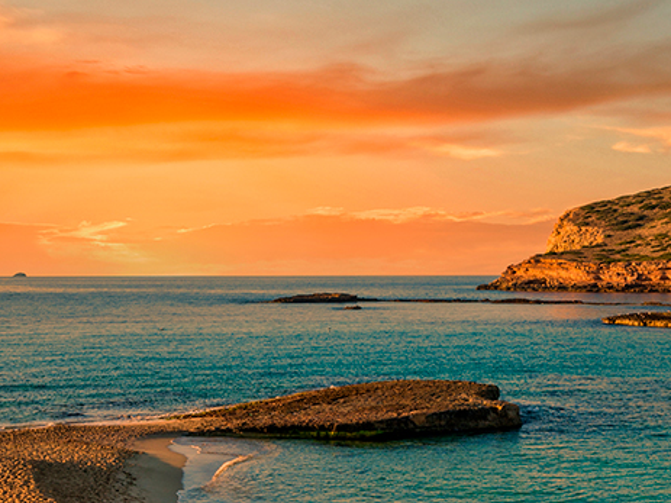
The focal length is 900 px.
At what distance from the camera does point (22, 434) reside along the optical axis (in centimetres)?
2063

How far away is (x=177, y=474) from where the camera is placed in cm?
1725

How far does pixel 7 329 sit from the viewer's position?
59411mm

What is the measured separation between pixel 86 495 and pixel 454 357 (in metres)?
26.3

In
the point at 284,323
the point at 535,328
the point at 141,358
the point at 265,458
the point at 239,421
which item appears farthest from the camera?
the point at 284,323

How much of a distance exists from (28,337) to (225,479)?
132 ft

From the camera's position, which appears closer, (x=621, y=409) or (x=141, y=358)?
(x=621, y=409)

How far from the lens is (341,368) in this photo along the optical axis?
1411 inches

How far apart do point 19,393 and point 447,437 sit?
623 inches

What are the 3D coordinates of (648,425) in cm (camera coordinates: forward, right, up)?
(2187, 769, -428)

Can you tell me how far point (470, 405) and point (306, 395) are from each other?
198 inches

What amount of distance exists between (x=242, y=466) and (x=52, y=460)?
3.70 metres

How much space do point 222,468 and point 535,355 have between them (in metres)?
23.4

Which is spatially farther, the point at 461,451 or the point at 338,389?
the point at 338,389

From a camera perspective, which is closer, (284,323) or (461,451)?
(461,451)

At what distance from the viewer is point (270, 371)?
35.1 metres

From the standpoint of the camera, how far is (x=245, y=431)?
21218 millimetres

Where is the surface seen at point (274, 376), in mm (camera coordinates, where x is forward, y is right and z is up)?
(33587, -2292, -4707)

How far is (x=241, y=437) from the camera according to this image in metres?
21.0

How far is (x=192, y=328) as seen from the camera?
60394 millimetres

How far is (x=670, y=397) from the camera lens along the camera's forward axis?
2628 cm

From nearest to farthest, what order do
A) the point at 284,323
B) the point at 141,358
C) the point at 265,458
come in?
the point at 265,458, the point at 141,358, the point at 284,323

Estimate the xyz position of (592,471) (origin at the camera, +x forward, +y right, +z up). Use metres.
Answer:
(16.97, 4.90, -4.21)
